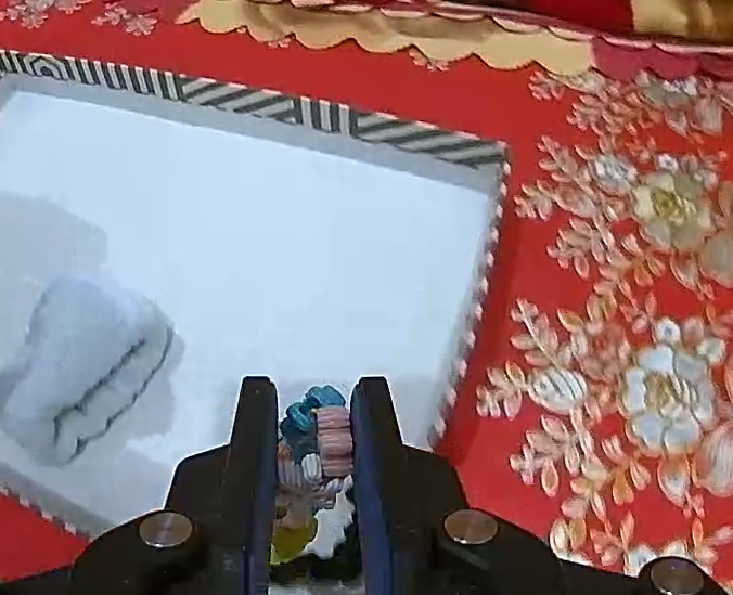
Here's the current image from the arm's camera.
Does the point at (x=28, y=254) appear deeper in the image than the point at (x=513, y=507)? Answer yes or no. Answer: Yes
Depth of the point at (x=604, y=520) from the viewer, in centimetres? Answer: 25.1 cm
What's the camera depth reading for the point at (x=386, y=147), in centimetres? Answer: 33.3 cm
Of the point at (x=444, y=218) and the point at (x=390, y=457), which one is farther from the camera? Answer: The point at (x=444, y=218)
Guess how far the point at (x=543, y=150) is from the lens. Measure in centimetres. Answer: 35.5 cm
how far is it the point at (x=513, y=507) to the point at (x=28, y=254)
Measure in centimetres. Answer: 26.8 cm
